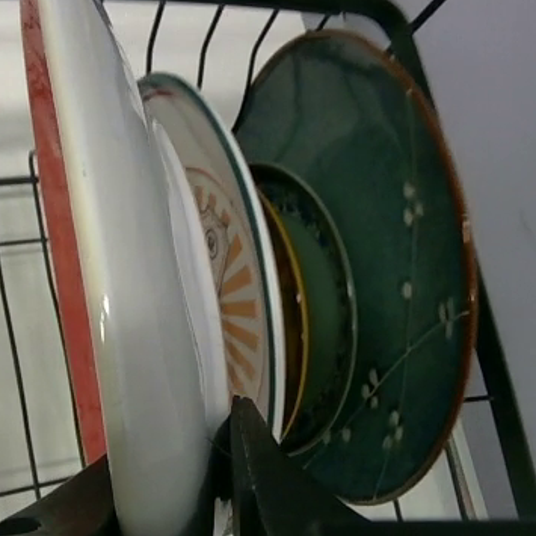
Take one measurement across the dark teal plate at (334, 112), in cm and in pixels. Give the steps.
Real size ~ 18.2 cm
Edges: (324, 33), (412, 483)
Size in the image = sqrt((412 - 324)**2 + (483 - 33)**2) = 459 px
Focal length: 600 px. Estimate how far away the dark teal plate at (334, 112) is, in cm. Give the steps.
Depth = focal length * real size / size in the image = 600 * 18.2 / 459 = 23.8 cm
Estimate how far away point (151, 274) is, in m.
0.099
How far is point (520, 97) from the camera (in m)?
0.353
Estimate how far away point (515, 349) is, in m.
0.397
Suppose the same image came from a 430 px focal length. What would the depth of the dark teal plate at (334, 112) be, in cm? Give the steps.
Depth = focal length * real size / size in the image = 430 * 18.2 / 459 = 17.1 cm
